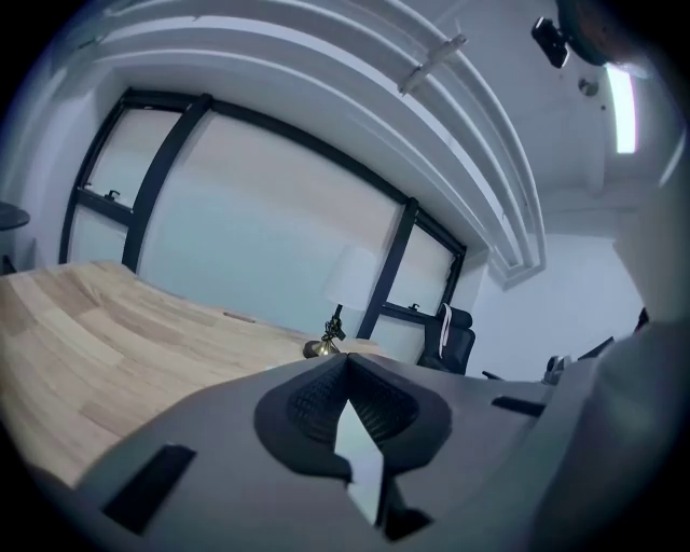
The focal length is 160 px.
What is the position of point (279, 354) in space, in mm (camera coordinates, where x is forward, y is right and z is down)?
(427, -188, 225)

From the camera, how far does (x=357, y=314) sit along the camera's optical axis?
114.6 cm

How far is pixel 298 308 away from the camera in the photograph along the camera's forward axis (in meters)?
0.97

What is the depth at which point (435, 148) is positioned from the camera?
0.77m

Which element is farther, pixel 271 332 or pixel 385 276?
pixel 385 276

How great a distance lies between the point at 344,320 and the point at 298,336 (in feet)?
1.86

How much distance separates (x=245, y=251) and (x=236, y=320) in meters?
0.47

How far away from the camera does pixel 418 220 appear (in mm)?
1168

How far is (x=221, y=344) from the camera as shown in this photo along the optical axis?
1.130 feet

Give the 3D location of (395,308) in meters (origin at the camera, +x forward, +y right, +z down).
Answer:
(1.205, 0.385, 0.248)

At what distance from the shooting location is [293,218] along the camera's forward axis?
0.89m

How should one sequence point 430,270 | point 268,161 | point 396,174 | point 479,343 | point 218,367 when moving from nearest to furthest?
point 218,367 < point 268,161 < point 396,174 < point 430,270 < point 479,343

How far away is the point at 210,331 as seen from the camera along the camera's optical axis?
36.6cm

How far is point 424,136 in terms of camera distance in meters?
0.72

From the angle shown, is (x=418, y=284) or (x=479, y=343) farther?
(x=479, y=343)

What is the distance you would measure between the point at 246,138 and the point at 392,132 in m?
0.86

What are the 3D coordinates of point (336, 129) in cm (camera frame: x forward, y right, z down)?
(71.7, -4.3, -80.9)

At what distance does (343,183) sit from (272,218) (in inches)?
19.69

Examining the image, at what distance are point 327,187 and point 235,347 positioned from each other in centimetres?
95.9

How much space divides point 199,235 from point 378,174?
1.17m

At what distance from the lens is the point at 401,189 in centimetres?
105.5

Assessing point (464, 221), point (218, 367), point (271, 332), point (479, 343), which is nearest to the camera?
point (218, 367)

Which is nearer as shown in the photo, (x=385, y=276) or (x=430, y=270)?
(x=385, y=276)
